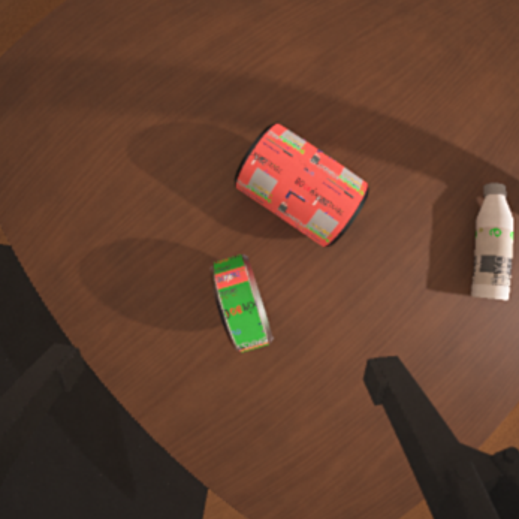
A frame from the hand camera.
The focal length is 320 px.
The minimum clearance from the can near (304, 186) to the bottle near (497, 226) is 16 centimeters.
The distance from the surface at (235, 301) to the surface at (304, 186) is 11 centimeters.
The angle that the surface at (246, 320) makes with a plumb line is 76 deg.
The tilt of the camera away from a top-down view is 2 deg.
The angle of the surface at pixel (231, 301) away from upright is 79 deg.
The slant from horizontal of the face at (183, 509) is 90 deg.
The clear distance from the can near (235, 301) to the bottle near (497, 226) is 24 centimeters.
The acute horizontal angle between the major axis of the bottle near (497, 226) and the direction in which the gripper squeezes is 83 deg.
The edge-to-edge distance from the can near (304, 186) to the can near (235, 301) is 5 centimeters.
